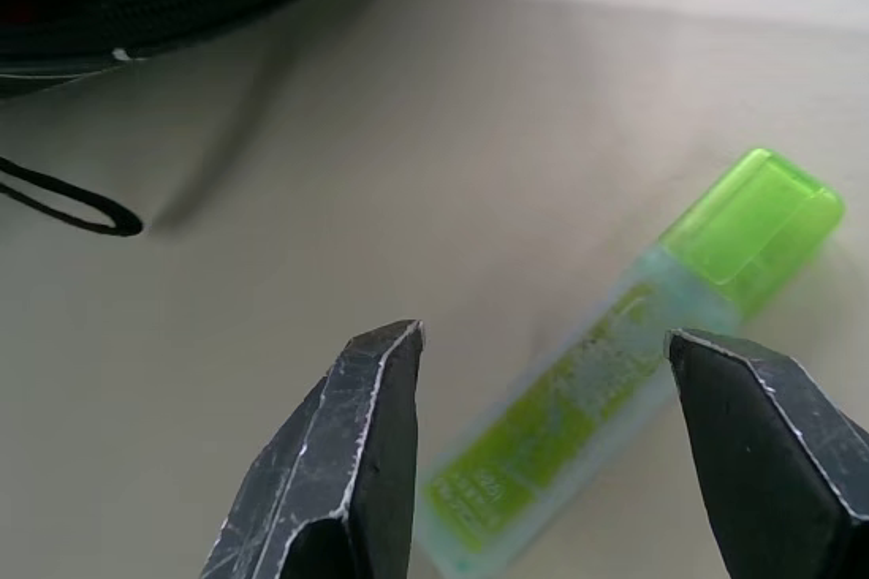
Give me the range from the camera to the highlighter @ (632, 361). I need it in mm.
Roughly 125 mm.
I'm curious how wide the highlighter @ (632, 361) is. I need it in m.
Roughly 0.022 m.
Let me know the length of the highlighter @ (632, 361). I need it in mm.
Roughly 109 mm.
